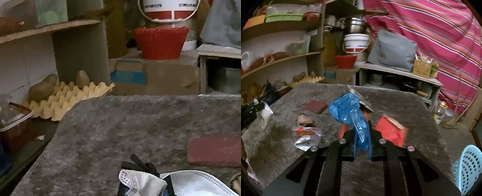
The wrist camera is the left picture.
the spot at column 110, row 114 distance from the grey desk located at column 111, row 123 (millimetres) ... 32
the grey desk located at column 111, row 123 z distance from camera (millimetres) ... 406
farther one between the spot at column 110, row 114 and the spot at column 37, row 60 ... spot at column 37, row 60
